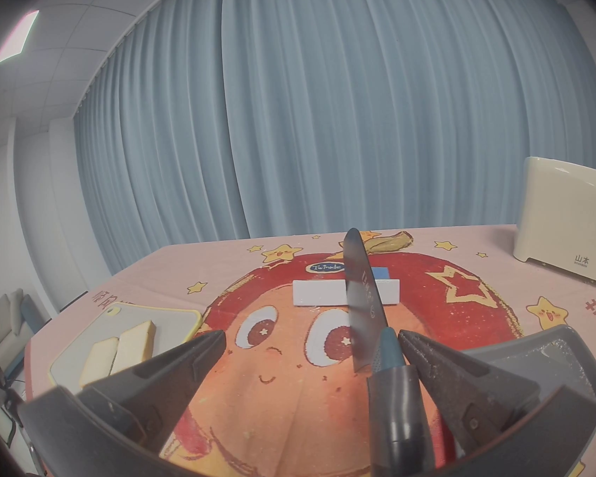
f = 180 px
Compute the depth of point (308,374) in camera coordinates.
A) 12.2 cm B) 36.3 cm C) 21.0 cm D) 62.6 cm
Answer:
A)
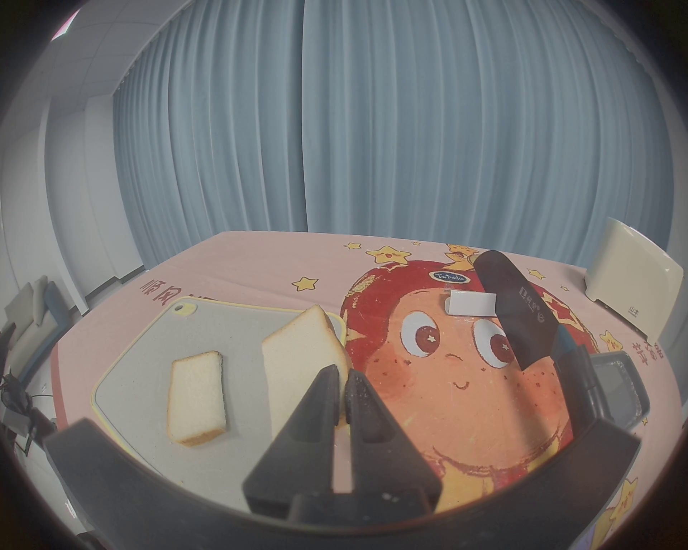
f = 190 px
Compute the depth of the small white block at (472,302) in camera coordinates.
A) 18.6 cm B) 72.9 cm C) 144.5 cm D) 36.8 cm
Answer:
A)
